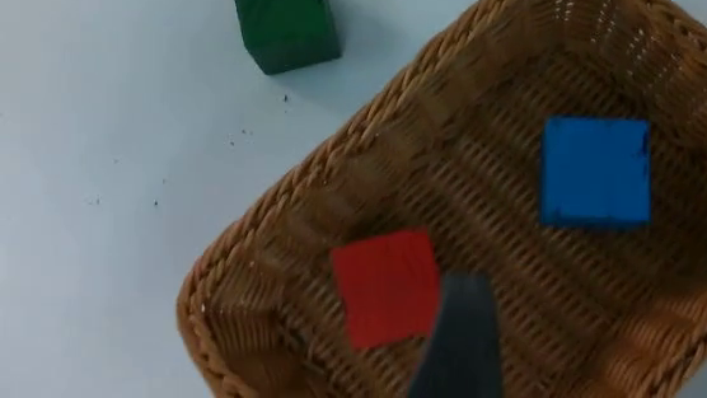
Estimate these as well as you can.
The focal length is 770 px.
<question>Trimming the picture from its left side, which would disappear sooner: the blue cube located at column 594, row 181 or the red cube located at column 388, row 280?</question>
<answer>the red cube</answer>
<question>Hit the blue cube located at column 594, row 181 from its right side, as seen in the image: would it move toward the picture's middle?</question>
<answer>yes</answer>
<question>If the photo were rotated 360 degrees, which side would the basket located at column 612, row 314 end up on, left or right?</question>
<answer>right</answer>
